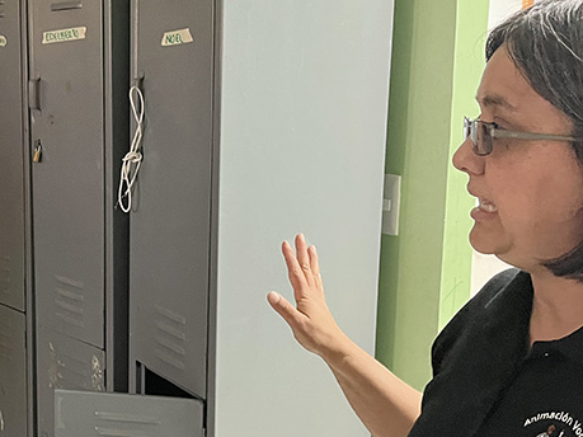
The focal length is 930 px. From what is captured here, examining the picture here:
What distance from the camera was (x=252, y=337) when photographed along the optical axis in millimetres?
1974

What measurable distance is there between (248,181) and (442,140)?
0.48m

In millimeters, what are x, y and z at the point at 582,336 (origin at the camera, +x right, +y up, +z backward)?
(293, -120, -989)

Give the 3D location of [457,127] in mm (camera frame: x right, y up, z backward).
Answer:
(361, 198, -2124)

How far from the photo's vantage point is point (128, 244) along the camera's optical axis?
222 cm

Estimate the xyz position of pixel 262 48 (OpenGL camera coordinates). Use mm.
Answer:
(-61, 342, -1907)

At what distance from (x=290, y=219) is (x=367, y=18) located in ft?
1.54

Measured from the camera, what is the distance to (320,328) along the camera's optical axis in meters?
1.45

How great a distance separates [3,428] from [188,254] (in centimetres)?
114

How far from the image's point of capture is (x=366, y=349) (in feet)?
7.14

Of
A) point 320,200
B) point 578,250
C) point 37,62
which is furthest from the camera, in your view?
point 37,62

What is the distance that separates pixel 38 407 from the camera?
256cm

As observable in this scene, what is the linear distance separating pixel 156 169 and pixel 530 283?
1.09 m

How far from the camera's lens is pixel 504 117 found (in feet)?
3.44

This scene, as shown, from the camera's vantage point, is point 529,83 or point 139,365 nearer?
point 529,83

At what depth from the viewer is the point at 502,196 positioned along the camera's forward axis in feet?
3.47

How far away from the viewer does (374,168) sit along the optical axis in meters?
2.14

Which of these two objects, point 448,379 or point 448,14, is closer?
point 448,379

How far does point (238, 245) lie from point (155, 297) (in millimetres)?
303

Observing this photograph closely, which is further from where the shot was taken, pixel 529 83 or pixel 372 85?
pixel 372 85

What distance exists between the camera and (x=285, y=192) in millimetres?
1987

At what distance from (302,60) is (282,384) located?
0.69 metres

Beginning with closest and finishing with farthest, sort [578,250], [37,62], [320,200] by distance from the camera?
[578,250], [320,200], [37,62]
